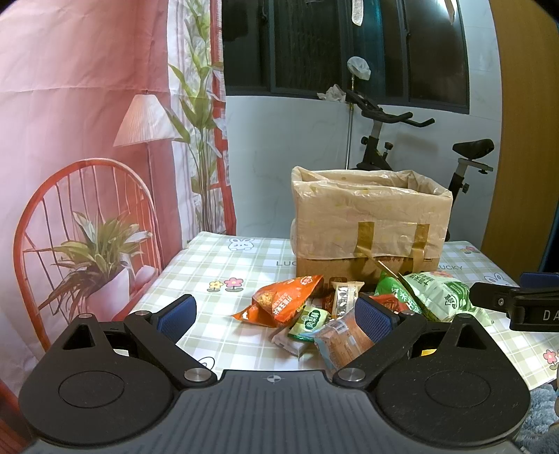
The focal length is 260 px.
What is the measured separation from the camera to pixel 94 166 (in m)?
0.40

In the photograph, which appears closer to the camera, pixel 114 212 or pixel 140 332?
pixel 140 332

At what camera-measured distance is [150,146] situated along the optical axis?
0.56 m

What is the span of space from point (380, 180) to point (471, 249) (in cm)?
41.8

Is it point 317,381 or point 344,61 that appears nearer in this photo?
point 317,381

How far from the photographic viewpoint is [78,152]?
354 millimetres

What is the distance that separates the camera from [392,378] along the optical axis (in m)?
0.06

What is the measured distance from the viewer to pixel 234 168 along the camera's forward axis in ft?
4.51

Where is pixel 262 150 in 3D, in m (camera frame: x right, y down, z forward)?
(-0.070, -0.501, 1.454)

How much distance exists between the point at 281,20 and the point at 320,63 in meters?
0.46

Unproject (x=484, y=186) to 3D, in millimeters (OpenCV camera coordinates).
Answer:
(1204, -290, 1121)

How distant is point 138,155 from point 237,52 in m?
1.25

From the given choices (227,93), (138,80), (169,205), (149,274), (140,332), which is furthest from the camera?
(227,93)

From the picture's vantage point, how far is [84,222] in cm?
39.4

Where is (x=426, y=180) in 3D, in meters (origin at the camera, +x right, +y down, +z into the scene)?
(0.333, -0.125, 0.496)

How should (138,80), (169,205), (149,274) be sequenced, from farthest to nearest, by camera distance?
(169,205) → (149,274) → (138,80)

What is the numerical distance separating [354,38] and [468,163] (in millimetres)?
1480

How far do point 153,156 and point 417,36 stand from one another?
1905 millimetres

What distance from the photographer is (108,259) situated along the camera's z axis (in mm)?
465

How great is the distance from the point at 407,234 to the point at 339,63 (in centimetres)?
193.5

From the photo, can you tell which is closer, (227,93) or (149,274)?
(149,274)

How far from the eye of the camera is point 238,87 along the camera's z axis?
53.35 inches

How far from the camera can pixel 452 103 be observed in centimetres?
120.4
